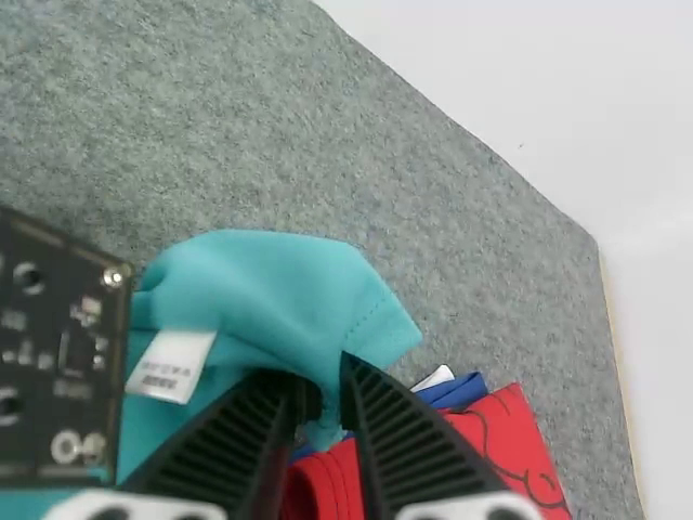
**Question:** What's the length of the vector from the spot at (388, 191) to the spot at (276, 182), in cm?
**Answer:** 9.0

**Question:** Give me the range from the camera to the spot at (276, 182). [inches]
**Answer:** 11.0

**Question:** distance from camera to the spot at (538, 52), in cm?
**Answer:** 41.3

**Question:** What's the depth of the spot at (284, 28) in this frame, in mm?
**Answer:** 329

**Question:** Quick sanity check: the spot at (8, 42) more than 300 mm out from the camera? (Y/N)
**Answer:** N

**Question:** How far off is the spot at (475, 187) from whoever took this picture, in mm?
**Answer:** 413

